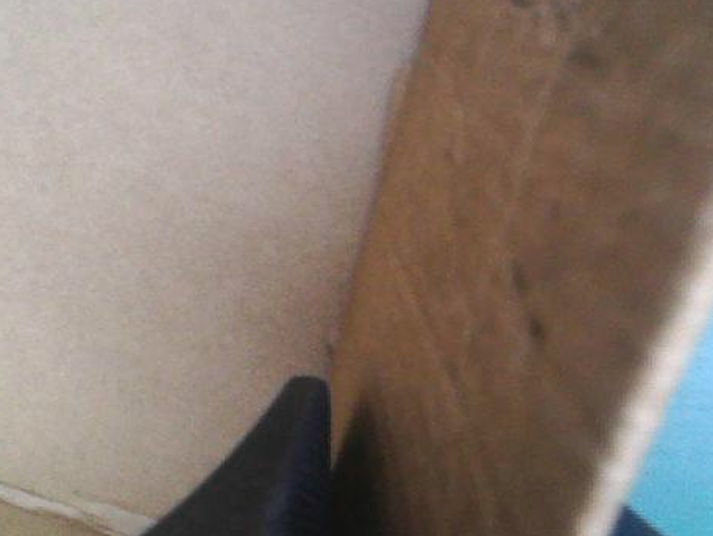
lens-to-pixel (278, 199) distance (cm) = 16.2
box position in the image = (567, 205)
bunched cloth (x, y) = No bunched cloth in view
